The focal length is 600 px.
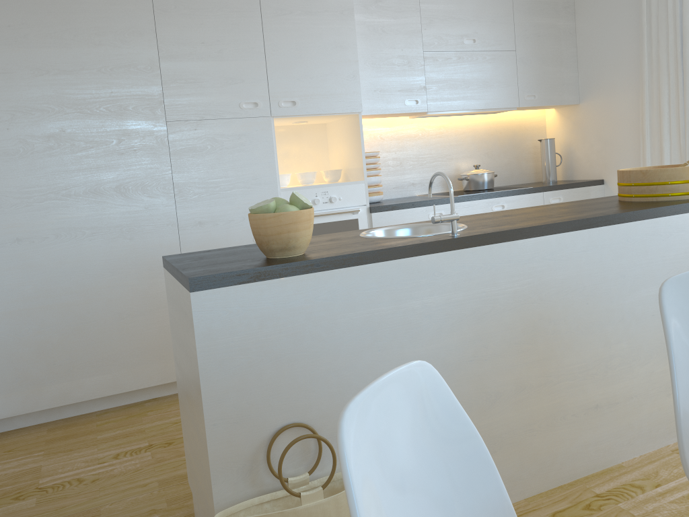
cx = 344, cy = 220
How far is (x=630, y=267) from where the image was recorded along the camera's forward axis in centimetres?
224

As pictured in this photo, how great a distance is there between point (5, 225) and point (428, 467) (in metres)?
2.80

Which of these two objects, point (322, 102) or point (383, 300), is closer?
point (383, 300)

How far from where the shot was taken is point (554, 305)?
2.10 metres

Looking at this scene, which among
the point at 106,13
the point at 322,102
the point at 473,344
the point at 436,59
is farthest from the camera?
the point at 436,59

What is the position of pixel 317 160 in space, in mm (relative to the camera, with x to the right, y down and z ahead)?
(-195, -431, 4259)

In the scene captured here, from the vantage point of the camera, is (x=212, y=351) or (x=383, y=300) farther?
(x=383, y=300)

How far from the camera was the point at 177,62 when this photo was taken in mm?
3287

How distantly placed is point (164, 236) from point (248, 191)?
1.77 ft

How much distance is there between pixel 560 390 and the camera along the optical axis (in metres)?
2.13

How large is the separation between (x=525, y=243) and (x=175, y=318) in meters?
1.20

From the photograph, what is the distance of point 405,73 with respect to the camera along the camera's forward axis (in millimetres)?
4084

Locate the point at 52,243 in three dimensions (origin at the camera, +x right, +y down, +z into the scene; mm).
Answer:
(-1509, 116, 3080)

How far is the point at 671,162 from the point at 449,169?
5.06 ft

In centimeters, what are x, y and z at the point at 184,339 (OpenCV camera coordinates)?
(-49, 36, 182)

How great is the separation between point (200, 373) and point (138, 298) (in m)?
1.80

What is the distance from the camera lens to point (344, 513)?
165 cm

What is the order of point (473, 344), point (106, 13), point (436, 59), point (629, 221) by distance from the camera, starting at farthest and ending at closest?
point (436, 59), point (106, 13), point (629, 221), point (473, 344)

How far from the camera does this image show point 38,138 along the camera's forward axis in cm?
303

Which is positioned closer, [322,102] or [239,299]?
[239,299]

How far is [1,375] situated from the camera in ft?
9.89

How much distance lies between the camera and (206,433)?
1.63m

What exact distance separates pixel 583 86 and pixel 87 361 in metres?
4.00
